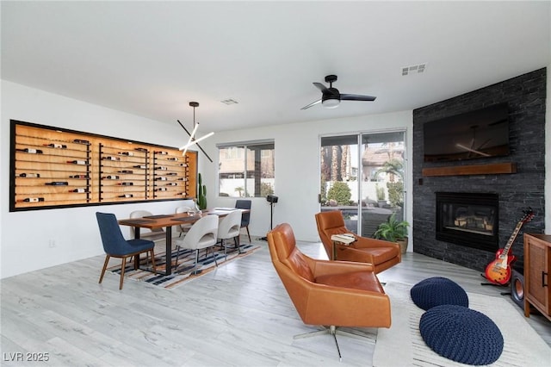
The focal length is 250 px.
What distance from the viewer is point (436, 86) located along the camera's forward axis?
3.83 meters

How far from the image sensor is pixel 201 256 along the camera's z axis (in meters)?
4.67

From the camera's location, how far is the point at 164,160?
20.4 ft

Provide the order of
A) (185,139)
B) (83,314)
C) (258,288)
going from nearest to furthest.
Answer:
(83,314) → (258,288) → (185,139)

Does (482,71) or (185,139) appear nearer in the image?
(482,71)

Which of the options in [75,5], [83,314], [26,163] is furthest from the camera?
[26,163]

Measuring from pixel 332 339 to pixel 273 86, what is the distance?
3283 mm

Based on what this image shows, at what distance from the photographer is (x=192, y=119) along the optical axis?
5.75 m

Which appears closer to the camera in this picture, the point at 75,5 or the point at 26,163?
the point at 75,5

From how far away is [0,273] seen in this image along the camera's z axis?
355 cm

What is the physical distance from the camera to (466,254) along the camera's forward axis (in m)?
4.10

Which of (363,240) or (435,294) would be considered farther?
(363,240)

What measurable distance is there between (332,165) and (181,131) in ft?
13.0

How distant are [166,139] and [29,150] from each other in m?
2.64

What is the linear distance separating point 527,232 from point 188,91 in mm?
5156

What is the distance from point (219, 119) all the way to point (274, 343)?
15.7 feet

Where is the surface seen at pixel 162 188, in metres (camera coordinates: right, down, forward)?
(-2.74, 0.11, 6.14)

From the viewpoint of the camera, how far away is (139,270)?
3.86 meters

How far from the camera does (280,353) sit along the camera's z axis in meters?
1.99

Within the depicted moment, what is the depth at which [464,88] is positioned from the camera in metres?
3.90

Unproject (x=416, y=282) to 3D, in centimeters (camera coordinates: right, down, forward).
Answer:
(191, 134, 345)

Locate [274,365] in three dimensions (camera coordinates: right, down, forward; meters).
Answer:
(-0.01, 1.33, 1.86)

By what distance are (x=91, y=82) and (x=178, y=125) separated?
2.77m
